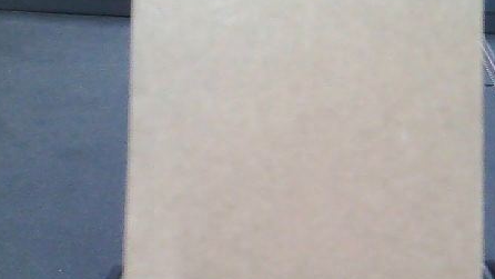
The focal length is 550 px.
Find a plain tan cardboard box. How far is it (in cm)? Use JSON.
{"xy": [304, 235], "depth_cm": 8.8}
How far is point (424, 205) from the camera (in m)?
0.088
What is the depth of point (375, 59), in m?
0.089
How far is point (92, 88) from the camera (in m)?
0.819
